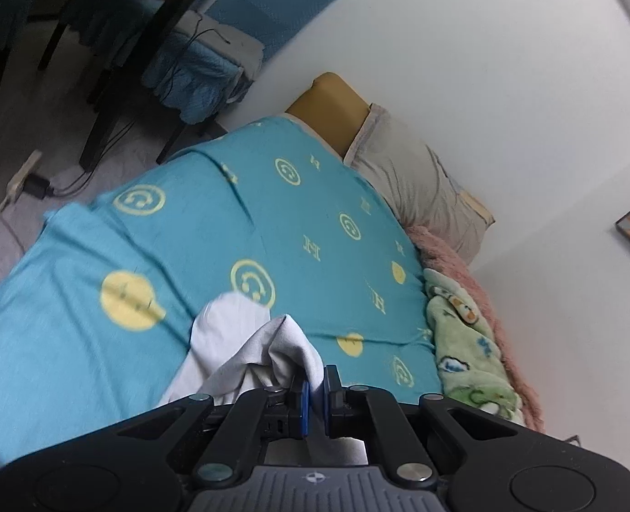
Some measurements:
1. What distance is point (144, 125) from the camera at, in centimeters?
106.6
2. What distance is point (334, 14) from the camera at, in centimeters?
105.4
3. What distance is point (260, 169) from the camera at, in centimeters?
65.2
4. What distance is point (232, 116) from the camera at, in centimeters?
131.6
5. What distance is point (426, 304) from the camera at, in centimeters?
92.3
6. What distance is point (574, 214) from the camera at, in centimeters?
118.1
